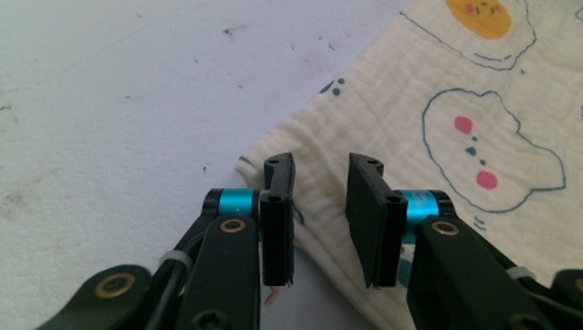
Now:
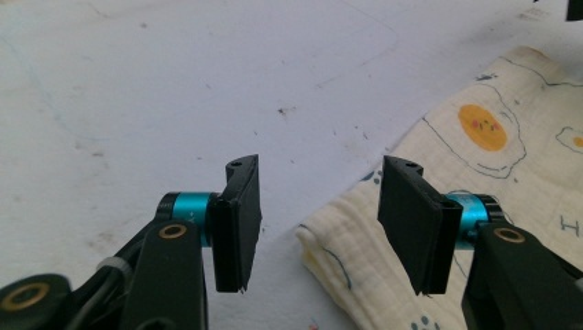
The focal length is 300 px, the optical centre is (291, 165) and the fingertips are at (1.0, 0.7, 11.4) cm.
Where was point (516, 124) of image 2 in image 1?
[523, 3]
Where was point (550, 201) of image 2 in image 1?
[568, 91]
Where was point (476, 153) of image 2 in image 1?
[472, 41]
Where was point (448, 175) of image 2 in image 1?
[436, 72]
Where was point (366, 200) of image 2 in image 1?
[322, 118]
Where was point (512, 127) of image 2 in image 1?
[518, 7]
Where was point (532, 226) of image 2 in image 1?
[545, 122]
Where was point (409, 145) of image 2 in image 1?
[380, 43]
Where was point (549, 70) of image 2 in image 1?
out of view
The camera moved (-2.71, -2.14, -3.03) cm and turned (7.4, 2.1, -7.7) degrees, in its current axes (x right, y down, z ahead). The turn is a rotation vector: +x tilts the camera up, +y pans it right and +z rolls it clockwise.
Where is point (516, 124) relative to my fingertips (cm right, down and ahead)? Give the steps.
Same point in image 1: (523, 3)
Lens distortion: small
Without the rotation = (523, 3) rotated by (-7.4, -2.1, 7.7) degrees = (510, 82)
Shift in y = 82 − 124 = -42 px
Pixels from centre = 82 − 165 = -83 px
Depth = (focal length × move down − pixels from centre × move ahead) ÷ shift = (300 × (-2.14) − (-83) × (-3.03)) ÷ (-42) = (-642 − 251.49) ÷ (-42) = -893.49 ÷ (-42) = 21.3 cm
Right of the camera ≈ 16.2 cm
Down from the camera ≈ -2.9 cm
Offset = (right, down, depth) − fingertips = (16.2, -2.9, 21.3) − (1.0, 0.7, 11.4) = (15.2, -3.6, 9.9) cm
If I closed now, would that point be between the fingertips? no
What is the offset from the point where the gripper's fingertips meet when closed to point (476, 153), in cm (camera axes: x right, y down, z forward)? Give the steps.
Same point in image 1: (472, 41)
Lens distortion: small
Without the rotation = (472, 41) rotated by (-7.4, -2.1, 7.7) degrees = (462, 109)
Shift in y = 109 − 153 = -44 px
Pixels from centre = 109 − 165 = -56 px
Depth = (focal length × move down − pixels from centre × move ahead) ÷ shift = (300 × (-2.14) − (-56) × (-3.03)) ÷ (-44) = (-642 − 169.68) ÷ (-44) = -811.68 ÷ (-44) = 18.4 cm
Right of the camera = (x − centre x) × depth ÷ focal length = (476 − 291) × 18.4 ÷ 300 = 11.3 cm
Down from the camera = (y − centre y) × depth ÷ focal length = (153 − 165) × 18.4 ÷ 300 = -0.7 cm
Offset = (right, down, depth) − fingertips = (11.3, -0.7, 18.4) − (1.0, 0.7, 11.4) = (10.3, -1.4, 7.0) cm
If I closed now, would that point be between the fingertips? no
